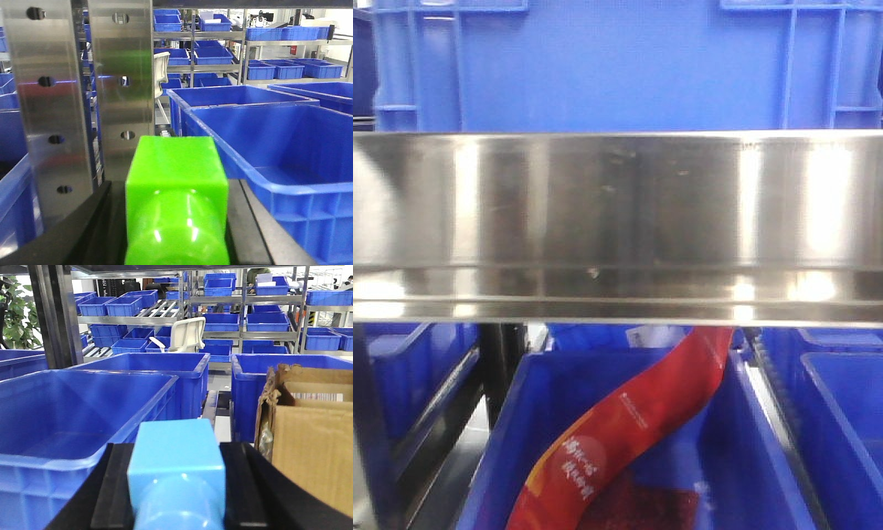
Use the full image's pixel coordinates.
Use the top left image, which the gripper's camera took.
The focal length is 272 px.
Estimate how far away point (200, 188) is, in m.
0.086
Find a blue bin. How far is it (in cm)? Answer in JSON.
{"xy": [298, 144], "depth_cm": 67.5}
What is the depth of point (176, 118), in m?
0.786
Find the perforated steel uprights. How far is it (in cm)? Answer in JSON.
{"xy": [119, 82], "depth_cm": 22.8}
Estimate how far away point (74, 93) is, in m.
0.224
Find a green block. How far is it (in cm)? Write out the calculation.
Position in the image: (175, 166)
Edge pixels: (126, 200), (227, 200)
Apparent size = 227 - 126 = 101 px
Actual size ≈ 3.2 cm
Distance from the camera = focal length × actual size / apparent size = 272 × 3.2 / 101 = 8.6 cm
